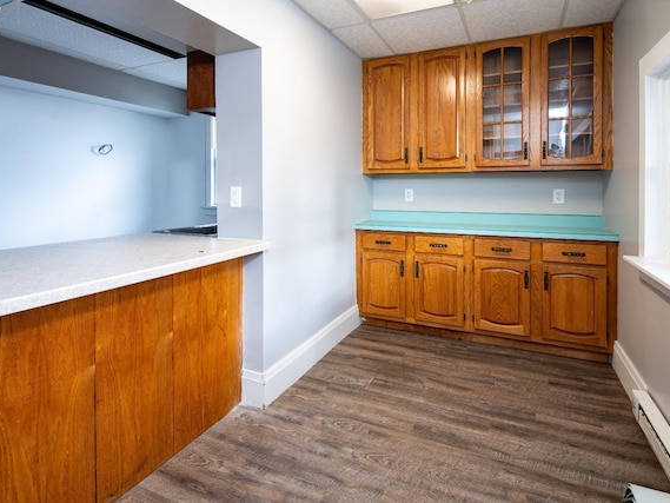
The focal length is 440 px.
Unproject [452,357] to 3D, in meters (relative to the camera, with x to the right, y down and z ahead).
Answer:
(0.79, 0.71, 2.94)

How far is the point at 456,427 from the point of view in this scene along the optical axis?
2.07 meters

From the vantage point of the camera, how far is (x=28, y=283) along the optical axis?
121 cm

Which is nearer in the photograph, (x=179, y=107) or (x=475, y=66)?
(x=475, y=66)

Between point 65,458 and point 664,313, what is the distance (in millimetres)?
2349

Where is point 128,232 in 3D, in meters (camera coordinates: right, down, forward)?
(-2.37, -0.22, 5.03)

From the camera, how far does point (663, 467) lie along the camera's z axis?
5.65 feet

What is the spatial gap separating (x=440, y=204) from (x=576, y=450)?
223 cm

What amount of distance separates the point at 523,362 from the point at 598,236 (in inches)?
36.7

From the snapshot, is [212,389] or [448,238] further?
[448,238]

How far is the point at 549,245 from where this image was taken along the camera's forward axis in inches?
115

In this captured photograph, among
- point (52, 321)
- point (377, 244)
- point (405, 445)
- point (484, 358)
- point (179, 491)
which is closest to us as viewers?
point (52, 321)

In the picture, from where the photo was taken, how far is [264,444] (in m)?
1.93

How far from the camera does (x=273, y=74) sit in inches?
89.9

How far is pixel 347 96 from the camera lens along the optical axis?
3.29m

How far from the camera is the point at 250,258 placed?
89.8 inches

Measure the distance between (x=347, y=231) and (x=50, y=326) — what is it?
2.33 meters

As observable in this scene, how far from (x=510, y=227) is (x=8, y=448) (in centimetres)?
305

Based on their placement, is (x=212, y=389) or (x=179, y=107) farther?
(x=179, y=107)

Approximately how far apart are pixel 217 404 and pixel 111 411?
63 cm

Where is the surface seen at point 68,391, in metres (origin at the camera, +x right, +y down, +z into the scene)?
(-0.86, 0.45, 1.40)

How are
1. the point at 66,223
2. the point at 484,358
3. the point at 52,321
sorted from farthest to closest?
1. the point at 66,223
2. the point at 484,358
3. the point at 52,321

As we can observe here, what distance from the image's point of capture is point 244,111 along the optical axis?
224cm
